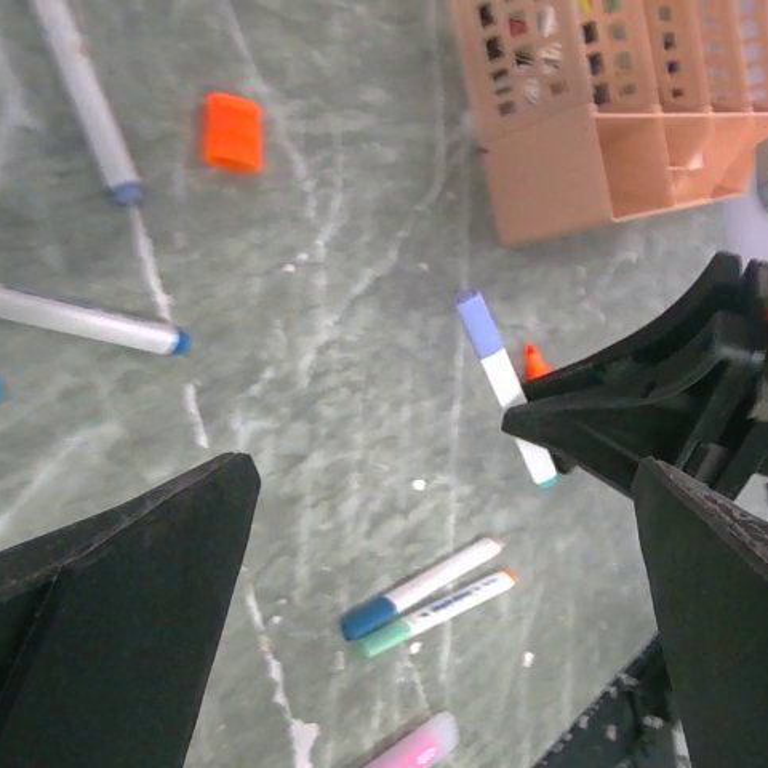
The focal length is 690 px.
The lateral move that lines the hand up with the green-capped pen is 0.5 in to the left.
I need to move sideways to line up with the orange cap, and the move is 4.2 in to the left.
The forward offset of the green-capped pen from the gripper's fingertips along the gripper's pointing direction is 2.9 in.
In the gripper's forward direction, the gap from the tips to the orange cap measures 8.4 in.
